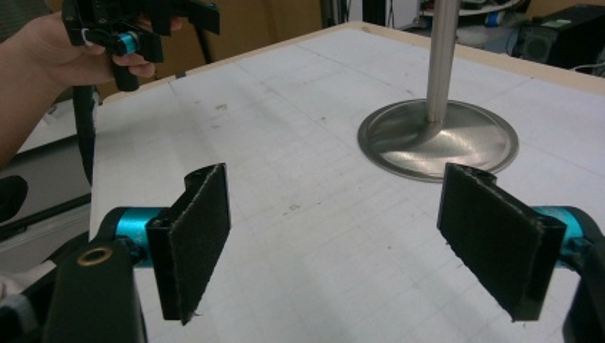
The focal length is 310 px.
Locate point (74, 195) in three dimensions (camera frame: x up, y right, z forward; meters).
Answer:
(-0.109, -1.069, 1.450)

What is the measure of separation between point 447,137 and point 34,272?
0.483 meters

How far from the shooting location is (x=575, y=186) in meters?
0.228

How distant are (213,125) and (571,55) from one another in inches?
67.53

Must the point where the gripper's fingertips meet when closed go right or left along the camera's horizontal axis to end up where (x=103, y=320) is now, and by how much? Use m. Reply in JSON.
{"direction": "left", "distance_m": 0.038}

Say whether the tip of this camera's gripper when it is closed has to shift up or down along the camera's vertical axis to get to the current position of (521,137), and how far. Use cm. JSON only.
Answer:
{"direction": "up", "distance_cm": 4.0}

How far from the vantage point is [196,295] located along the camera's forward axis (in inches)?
2.99

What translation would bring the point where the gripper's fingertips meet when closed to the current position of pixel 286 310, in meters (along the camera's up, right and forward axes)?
(-0.075, -0.018, 0.074)

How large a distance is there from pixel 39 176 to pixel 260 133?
1852 mm

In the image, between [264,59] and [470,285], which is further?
[264,59]

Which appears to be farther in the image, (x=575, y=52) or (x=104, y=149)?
(x=575, y=52)

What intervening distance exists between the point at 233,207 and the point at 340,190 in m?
0.093

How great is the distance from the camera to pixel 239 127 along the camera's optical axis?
0.379 metres

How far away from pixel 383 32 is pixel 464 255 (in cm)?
65.6

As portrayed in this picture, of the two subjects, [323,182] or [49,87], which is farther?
[49,87]

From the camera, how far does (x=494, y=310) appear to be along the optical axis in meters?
0.168

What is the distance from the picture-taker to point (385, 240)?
21.5cm

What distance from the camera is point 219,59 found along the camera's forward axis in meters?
1.596

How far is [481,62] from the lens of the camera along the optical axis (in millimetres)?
451

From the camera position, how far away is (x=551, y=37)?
4.335 feet

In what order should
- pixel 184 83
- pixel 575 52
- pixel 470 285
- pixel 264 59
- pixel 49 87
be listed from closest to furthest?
pixel 470 285
pixel 49 87
pixel 184 83
pixel 264 59
pixel 575 52

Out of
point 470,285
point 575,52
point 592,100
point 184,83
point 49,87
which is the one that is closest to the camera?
point 470,285

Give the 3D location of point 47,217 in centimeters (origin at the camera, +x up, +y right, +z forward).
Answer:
(-20.1, -111.0, 134.4)

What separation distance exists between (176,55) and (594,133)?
1.604 m

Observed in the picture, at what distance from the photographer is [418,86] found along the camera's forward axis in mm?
395

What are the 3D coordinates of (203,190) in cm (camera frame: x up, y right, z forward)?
(-0.5, -2.6, 8.3)

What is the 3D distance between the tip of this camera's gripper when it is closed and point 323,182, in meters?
0.163
